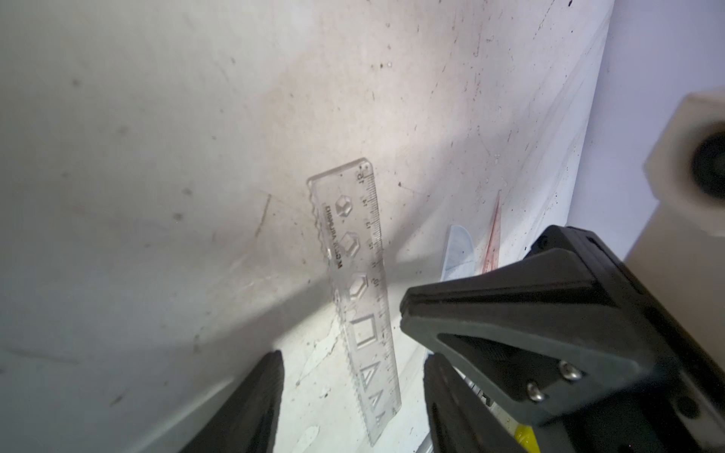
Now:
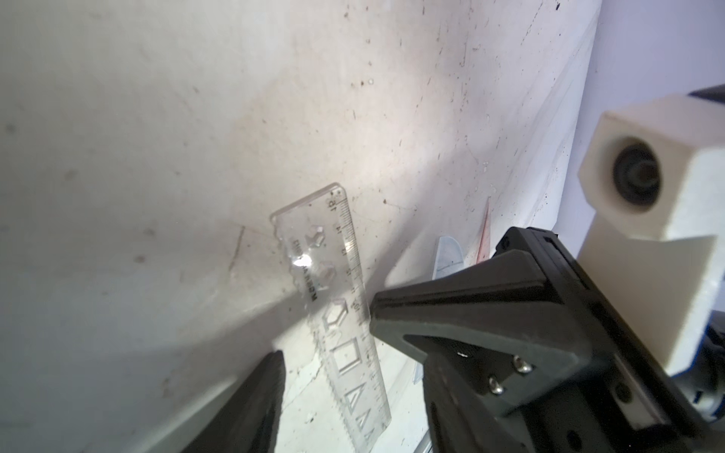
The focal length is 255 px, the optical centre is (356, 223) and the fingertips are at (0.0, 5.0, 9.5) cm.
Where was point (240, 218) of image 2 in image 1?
[267, 187]
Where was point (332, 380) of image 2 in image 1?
[350, 352]
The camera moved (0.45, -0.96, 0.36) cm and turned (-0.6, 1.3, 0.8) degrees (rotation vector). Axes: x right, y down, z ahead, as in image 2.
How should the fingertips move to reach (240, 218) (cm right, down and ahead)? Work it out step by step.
Same point in image 1: (267, 187)
Lens distortion: small
Without the rotation = (267, 187) rotated by (0.6, -1.3, -0.8) degrees = (260, 185)
Shift in y = 185 - 218 = -33 px
Pixels from centre = 185 - 223 = -38 px
Depth = (focal length * move down - pixels from centre * move ahead) / shift = (255 * (-0.96) - (-38) * 0.36) / (-33) = (-244.8 - (-13.68)) / (-33) = -231.12 / (-33) = 7.0 cm
Right of the camera = (x - centre x) * depth / focal length = (240 - 356) * 7.0 / 255 = -3.2 cm
Down from the camera = (y - centre y) * depth / focal length = (218 - 223) * 7.0 / 255 = -0.1 cm
From the fingertips = (right, down, depth) - fingertips = (-3.2, -0.1, 7.0) - (0.0, 5.0, 9.5) = (-3.2, -5.1, -2.5) cm
Would the fingertips close on that exact spot? no
